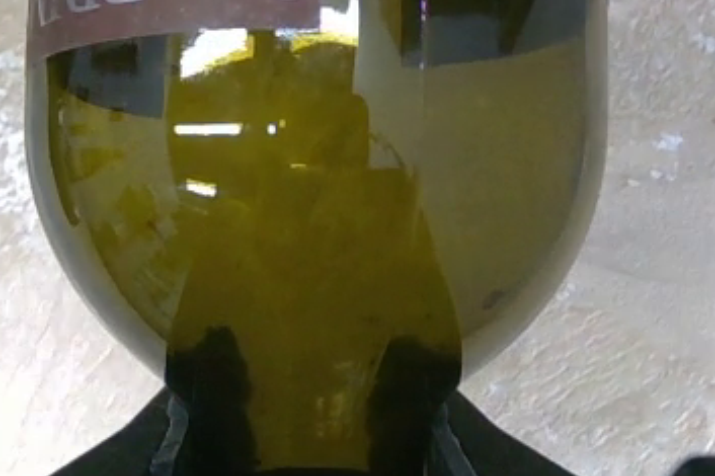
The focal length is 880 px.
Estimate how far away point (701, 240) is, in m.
0.209
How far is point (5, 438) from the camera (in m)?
0.219
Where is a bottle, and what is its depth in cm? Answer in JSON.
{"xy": [319, 51], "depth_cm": 8.3}
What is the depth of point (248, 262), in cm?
8.9
